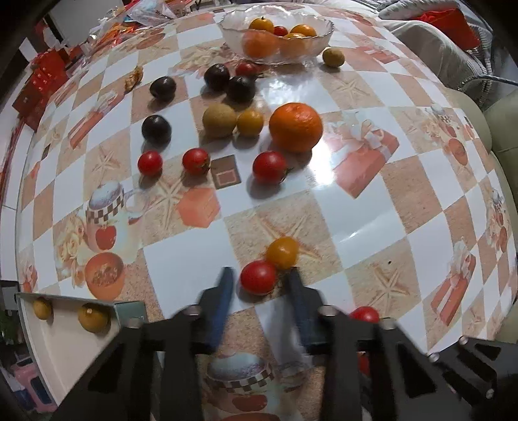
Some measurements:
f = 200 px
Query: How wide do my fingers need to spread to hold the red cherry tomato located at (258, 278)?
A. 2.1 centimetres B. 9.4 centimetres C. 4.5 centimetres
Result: A
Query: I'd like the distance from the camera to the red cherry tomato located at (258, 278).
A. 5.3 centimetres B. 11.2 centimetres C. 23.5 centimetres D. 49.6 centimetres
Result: B
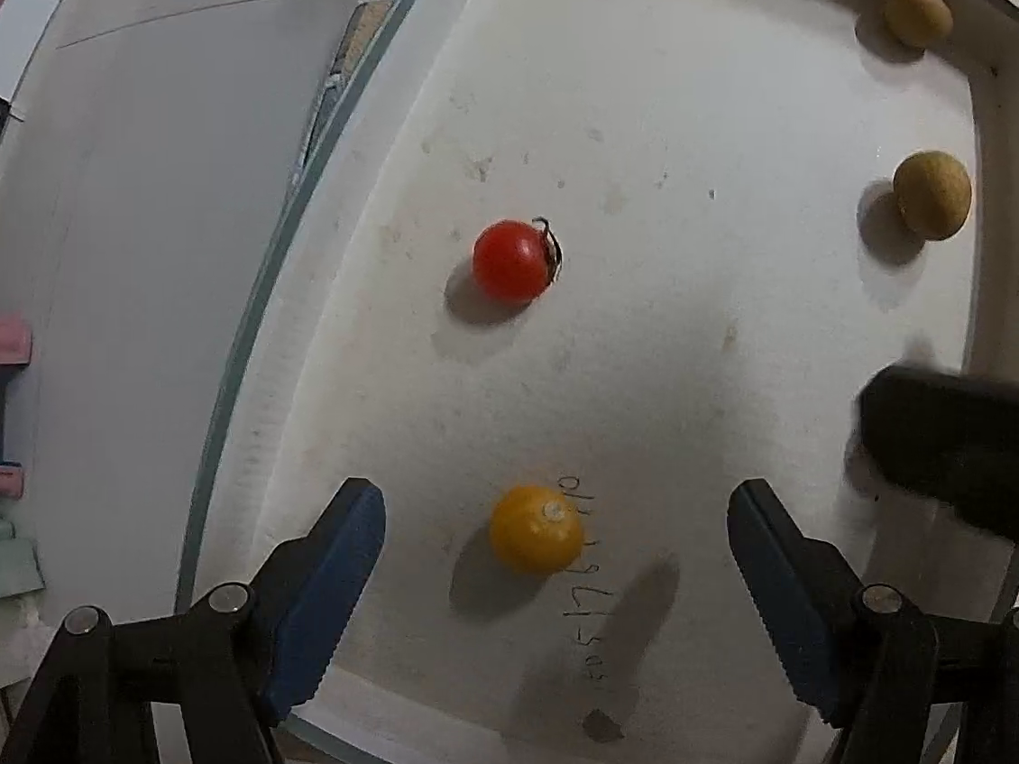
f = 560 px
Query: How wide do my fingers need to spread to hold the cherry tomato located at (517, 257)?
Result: 2.2 centimetres
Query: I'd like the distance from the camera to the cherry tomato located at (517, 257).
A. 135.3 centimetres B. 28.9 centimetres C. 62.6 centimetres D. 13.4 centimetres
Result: D
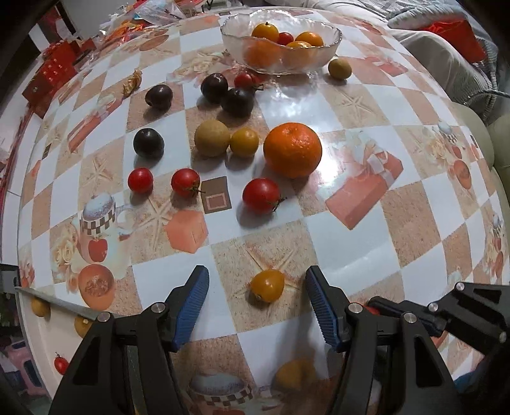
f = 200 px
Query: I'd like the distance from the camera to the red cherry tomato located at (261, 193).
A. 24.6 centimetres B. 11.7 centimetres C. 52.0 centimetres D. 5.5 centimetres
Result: B
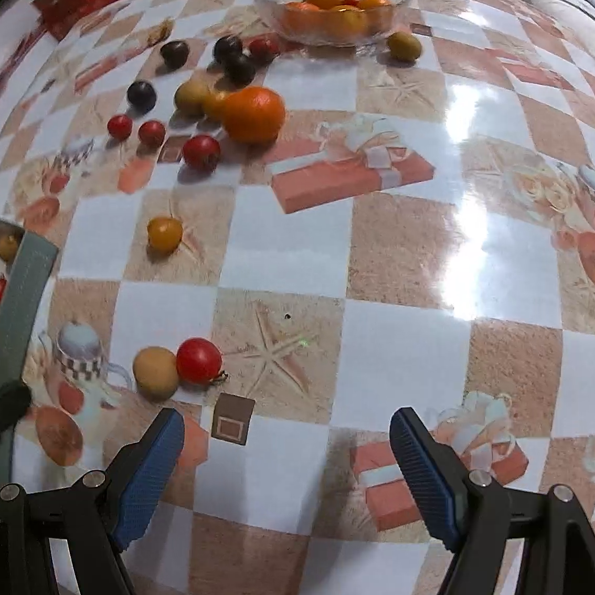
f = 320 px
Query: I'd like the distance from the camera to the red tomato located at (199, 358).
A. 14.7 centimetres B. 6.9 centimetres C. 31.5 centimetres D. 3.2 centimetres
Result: A
